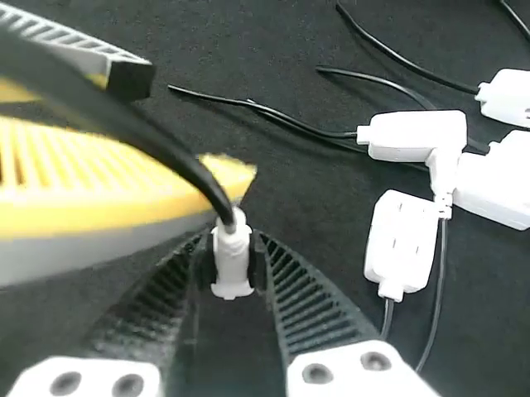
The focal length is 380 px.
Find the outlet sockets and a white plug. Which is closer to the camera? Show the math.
Outlet sockets: pixel (403, 240), depth ~ 19.3 cm
White plug: pixel (229, 273), depth ~ 12.5 cm
Compare the depths: 12.5 < 19.3
Answer: white plug
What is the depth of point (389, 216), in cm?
19.9
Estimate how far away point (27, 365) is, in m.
0.181
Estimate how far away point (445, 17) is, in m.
0.292
